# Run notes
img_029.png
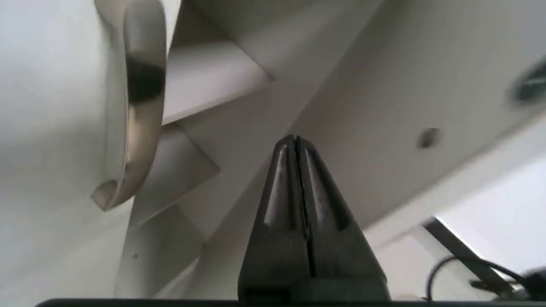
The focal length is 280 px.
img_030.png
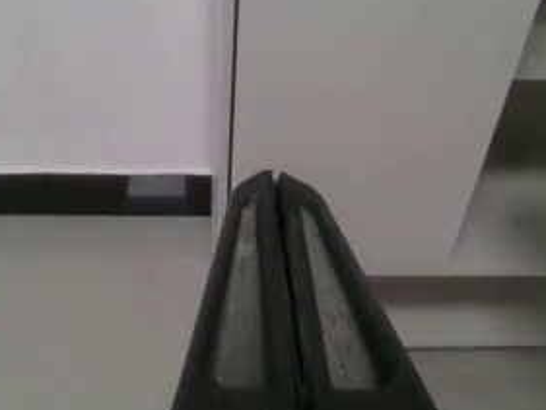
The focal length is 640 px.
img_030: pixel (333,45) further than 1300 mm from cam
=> nope
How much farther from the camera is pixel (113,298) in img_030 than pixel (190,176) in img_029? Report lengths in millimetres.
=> 374 mm
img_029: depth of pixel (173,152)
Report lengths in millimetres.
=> approximately 520 mm
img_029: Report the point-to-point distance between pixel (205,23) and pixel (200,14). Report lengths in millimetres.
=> approximately 12 mm
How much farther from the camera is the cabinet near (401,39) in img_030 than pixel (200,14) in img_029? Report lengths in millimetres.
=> 227 mm
